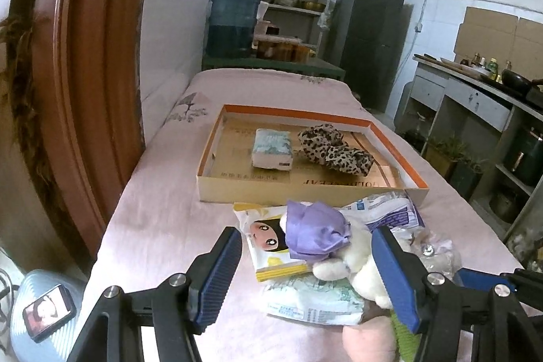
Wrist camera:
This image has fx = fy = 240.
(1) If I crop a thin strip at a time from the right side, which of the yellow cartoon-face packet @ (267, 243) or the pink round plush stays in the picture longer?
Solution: the yellow cartoon-face packet
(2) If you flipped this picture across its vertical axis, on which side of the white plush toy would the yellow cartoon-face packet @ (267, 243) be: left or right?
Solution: right
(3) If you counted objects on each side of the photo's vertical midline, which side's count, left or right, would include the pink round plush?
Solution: right
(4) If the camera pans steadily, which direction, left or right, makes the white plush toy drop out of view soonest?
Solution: left
